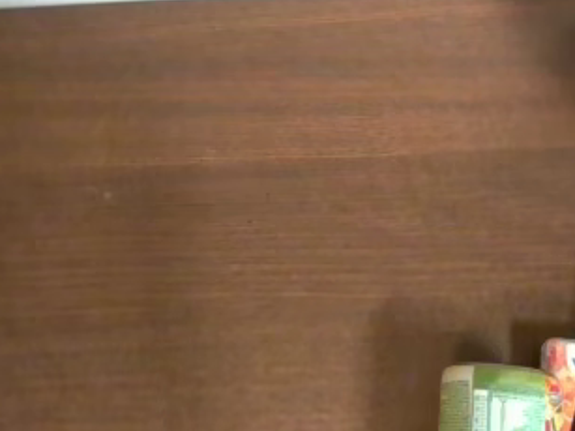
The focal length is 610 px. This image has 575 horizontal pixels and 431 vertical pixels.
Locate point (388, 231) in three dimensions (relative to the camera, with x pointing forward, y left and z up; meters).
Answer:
(0.429, -0.071, -0.011)

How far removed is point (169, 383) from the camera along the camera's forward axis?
395 millimetres

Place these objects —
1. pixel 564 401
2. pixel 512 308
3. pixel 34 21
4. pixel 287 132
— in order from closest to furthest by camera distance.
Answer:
pixel 564 401, pixel 512 308, pixel 287 132, pixel 34 21

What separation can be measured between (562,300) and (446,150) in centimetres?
13.1

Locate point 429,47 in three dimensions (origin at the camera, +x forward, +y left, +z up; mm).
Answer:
(477, -112, 132)

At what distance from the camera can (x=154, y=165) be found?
445 millimetres

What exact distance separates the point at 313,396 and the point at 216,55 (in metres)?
0.266

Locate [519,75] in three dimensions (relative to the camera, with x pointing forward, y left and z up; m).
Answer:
(0.470, -0.180, 0.108)

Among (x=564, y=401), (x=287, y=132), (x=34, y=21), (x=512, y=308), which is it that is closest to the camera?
(x=564, y=401)

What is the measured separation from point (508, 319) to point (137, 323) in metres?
0.248

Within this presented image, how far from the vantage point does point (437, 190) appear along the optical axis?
439mm

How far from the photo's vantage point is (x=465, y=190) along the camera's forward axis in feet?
1.442

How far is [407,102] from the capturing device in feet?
1.516

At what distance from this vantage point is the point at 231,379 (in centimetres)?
39.6

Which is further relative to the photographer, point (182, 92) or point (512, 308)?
point (182, 92)

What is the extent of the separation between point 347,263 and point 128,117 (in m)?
0.197

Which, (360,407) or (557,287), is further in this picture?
(557,287)

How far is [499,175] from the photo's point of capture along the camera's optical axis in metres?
0.443

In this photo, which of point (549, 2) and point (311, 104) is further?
point (549, 2)

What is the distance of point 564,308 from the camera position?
412 mm

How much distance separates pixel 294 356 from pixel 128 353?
110 mm

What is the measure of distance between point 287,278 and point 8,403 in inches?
7.81

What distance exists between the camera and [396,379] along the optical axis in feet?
1.302
